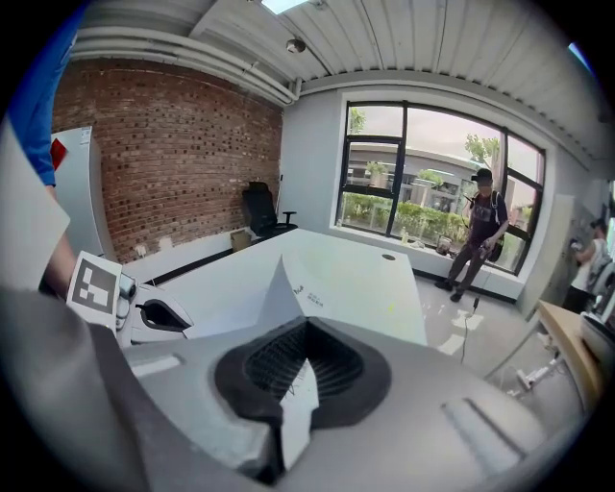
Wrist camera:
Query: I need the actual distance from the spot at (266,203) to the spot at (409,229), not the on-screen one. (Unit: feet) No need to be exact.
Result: 8ft
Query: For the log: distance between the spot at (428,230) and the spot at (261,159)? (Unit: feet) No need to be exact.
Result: 10ft
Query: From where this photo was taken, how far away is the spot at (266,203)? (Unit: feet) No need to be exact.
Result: 7ft
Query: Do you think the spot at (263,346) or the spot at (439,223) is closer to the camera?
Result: the spot at (263,346)
